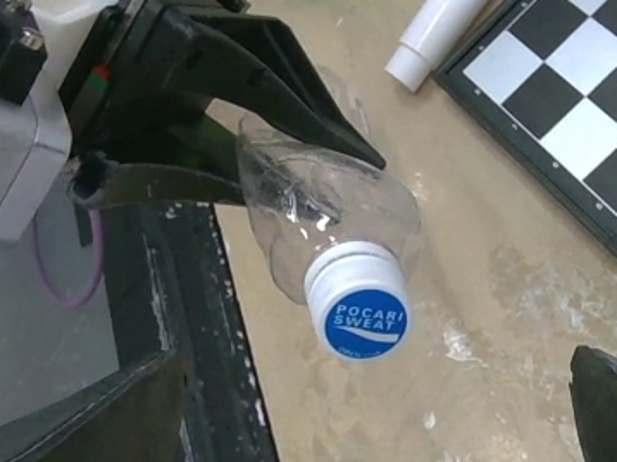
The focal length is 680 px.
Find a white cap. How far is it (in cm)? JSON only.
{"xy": [357, 299], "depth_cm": 19.1}
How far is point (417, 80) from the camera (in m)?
0.437
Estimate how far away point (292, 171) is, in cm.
23.8
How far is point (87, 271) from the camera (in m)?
0.546
